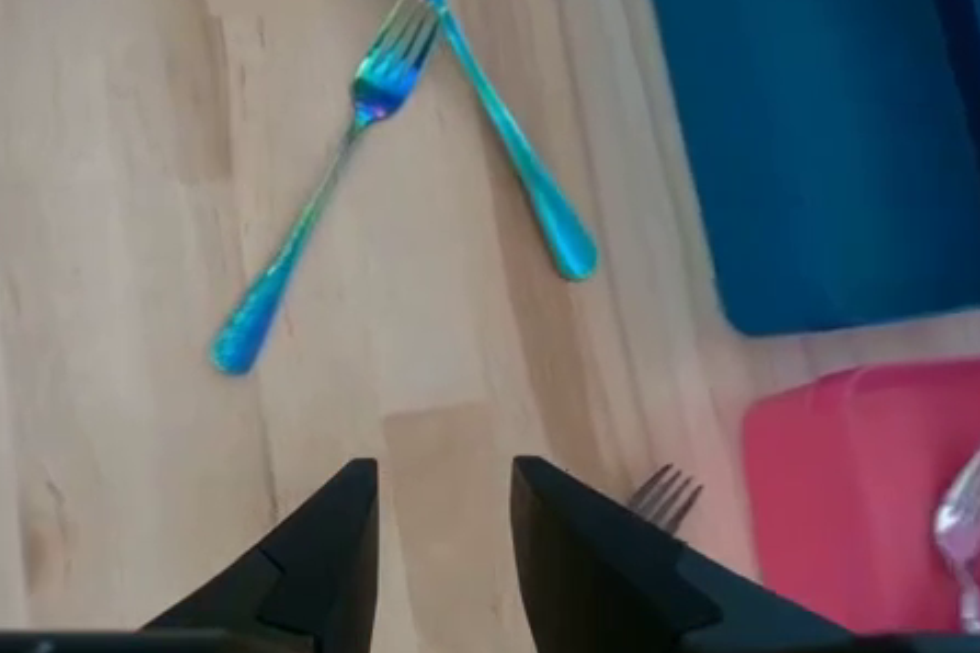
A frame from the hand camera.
The gripper's remaining advance to be level with the blue tray located at x=884, y=79 is 30.1 cm.
In this image, the depth of the red tray located at x=908, y=421 is roughly 33.8 cm.
Measured along the approach axis, the fingertips are short of the fork located at x=386, y=73 by 23.4 cm.
Lining my fingers up with the fork located at x=386, y=73 takes a sideways move of 1.1 cm to the left.
To face the blue tray located at x=884, y=79 head-on, the hand should translate 24.9 cm to the right and 6.5 cm up.
